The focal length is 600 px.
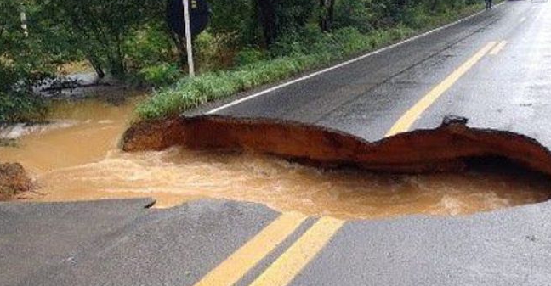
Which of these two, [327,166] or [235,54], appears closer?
[327,166]

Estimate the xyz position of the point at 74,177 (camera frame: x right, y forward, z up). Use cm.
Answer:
(-231, 669, -40)

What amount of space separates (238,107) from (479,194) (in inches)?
152

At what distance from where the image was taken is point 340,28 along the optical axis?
765 inches

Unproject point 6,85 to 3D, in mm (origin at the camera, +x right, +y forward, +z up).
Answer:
(-5110, 10938, 1098)

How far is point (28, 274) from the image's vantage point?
347 centimetres

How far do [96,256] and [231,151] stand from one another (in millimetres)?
4013

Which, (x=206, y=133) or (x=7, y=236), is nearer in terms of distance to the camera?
(x=7, y=236)

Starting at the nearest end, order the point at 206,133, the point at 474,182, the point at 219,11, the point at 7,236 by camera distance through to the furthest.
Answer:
1. the point at 7,236
2. the point at 474,182
3. the point at 206,133
4. the point at 219,11

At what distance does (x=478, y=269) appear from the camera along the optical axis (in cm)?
339

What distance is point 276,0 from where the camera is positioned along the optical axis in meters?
15.8

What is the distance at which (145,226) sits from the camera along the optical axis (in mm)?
4183

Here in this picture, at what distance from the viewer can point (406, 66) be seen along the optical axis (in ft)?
40.3

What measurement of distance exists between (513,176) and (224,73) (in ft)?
21.3

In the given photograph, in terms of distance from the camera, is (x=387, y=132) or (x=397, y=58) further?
(x=397, y=58)

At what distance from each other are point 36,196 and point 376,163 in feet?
11.7

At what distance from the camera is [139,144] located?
8094 mm

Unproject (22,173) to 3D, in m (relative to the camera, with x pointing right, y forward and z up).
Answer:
(-2.74, 6.26, -0.33)

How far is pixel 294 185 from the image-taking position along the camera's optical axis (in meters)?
6.31

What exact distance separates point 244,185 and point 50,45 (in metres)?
7.74

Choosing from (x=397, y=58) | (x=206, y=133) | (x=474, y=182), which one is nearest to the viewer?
(x=474, y=182)

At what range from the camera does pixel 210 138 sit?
25.9ft

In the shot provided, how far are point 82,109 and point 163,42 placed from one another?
4359mm
